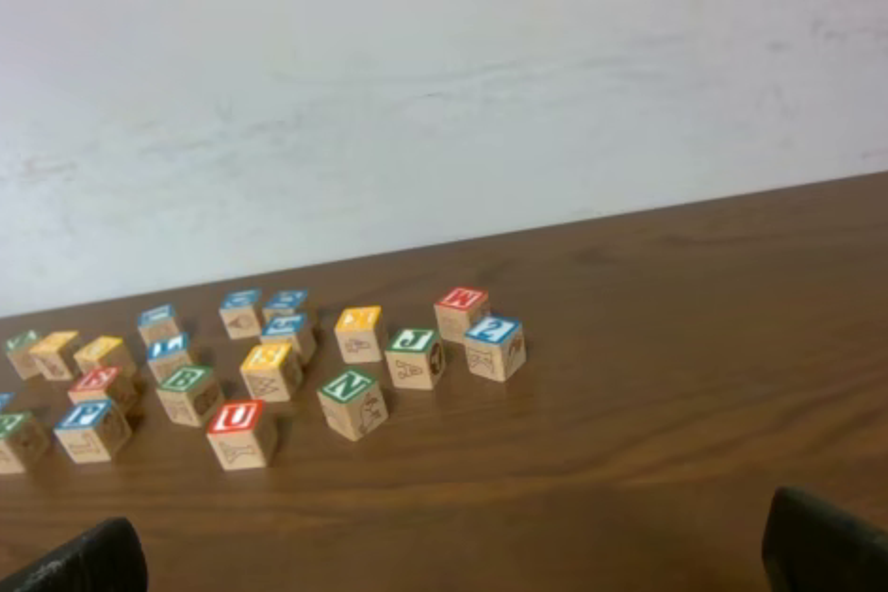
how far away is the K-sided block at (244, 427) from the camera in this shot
Its depth is about 36.5 cm.
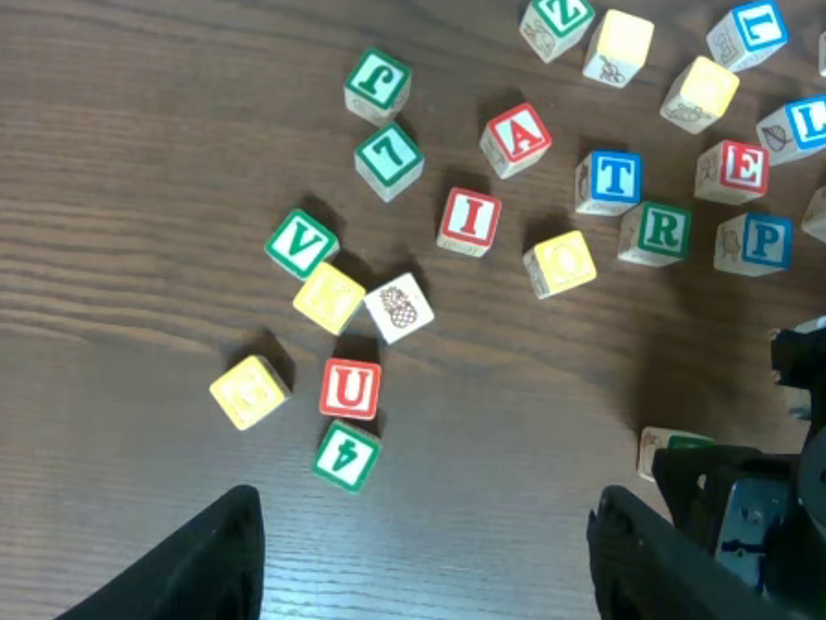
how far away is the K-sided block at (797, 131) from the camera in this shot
Its depth is about 36.4 cm.
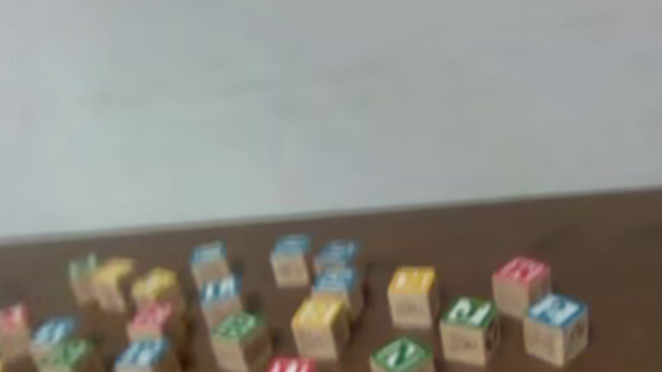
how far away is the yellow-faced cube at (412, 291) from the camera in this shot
Its depth is about 45.4 cm.
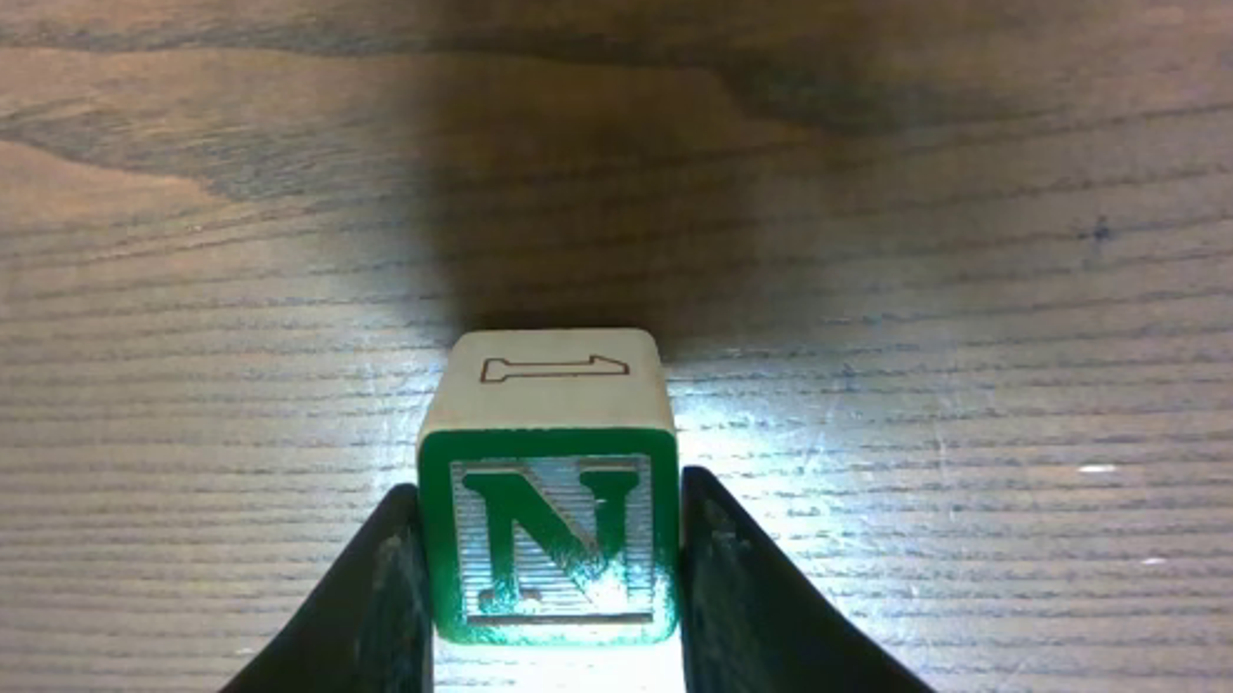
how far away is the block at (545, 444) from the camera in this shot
Its depth is about 9.0 cm.
